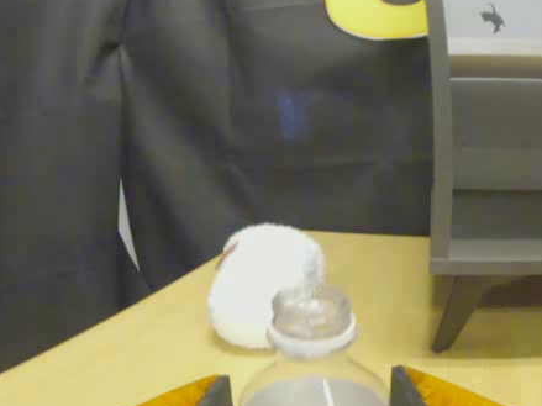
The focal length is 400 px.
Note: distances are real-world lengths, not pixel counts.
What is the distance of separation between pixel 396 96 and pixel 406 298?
18.64 inches

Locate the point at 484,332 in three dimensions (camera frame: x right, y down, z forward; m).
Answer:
(0.259, 0.188, 0.414)

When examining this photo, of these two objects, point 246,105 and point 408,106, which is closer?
point 408,106

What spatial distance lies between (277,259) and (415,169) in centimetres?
45.4

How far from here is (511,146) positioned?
0.54m

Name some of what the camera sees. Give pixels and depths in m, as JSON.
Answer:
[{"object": "white fluffy ball", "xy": [261, 281], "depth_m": 0.451}]

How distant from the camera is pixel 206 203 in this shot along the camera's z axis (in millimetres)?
1037

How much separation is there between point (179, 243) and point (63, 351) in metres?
0.66

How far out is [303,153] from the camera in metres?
0.89

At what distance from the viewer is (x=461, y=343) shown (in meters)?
0.41

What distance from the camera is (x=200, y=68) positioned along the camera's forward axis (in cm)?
92.1

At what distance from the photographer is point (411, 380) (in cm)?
13.1

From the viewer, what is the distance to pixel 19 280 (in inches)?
30.41

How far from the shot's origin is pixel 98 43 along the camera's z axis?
892 mm

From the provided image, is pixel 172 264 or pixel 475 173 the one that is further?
pixel 172 264

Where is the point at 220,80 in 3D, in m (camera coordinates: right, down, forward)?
(-0.129, -0.337, 0.920)

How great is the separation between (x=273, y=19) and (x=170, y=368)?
0.82 m

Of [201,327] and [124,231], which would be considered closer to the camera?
[201,327]
